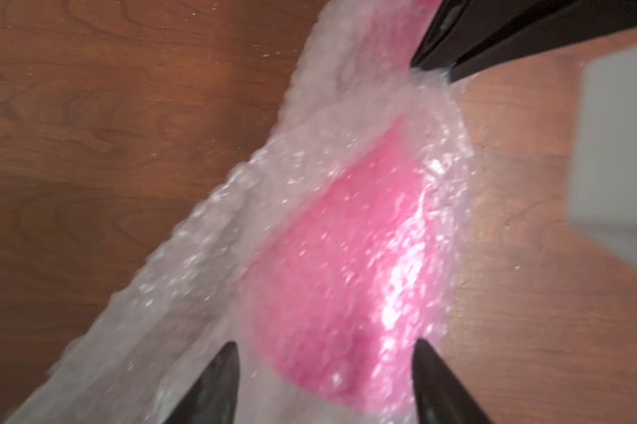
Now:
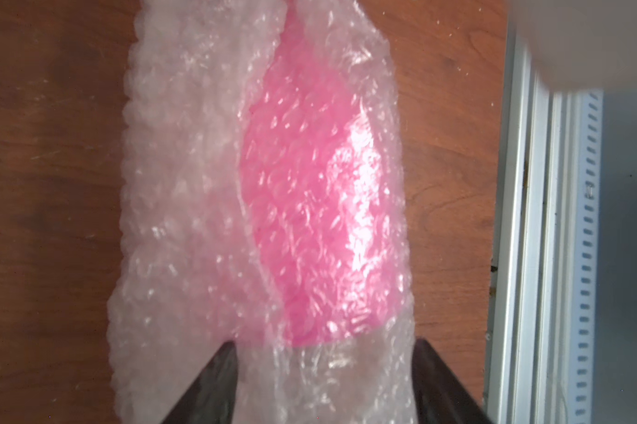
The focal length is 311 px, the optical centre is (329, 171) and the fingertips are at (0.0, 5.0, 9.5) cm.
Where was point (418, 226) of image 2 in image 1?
[531, 243]
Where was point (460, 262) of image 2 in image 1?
[592, 285]
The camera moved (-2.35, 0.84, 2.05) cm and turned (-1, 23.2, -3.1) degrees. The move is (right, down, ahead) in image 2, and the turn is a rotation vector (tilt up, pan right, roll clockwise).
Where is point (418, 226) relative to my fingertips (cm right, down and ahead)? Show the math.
In image 1: (531, 243)
Lens distortion: small
With the camera's turn undone = (531, 243) rotated by (1, -23.2, 3.1) degrees = (379, 233)
Disparity in x = 379 - 418 = -39 px
Pixels from centre = 379 - 329 = 50 px
Depth = (focal length * move right - pixels from centre * move ahead) / disparity = (311 * (-2.35) - 50 * 2.05) / (-39) = (-730.85 - 102.5) / (-39) = -833.35 / (-39) = 21.4 cm
Right of the camera: about 6.1 cm
Down from the camera: about 3.5 cm
Offset = (right, down, depth) - fingertips = (6.1, 3.5, 21.4) - (0.0, 5.0, 9.5) = (6.1, -1.5, 11.9) cm
If I closed now, would that point be between the fingertips? no
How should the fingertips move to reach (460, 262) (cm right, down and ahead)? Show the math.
In image 1: (592, 285)
Lens distortion: small
With the camera's turn undone = (592, 285) rotated by (1, -23.2, 3.1) degrees = (419, 265)
Disparity in x = 419 - 460 = -41 px
Pixels from centre = 419 - 329 = 90 px
Depth = (focal length * move right - pixels from centre * move ahead) / disparity = (311 * (-2.35) - 90 * 2.05) / (-41) = (-730.85 - 184.5) / (-41) = -915.35 / (-41) = 22.3 cm
Right of the camera: about 9.3 cm
Down from the camera: about 6.1 cm
Offset = (right, down, depth) - fingertips = (9.3, 6.1, 22.3) - (0.0, 5.0, 9.5) = (9.3, 1.1, 12.8) cm
If I closed now, would that point be between the fingertips? no
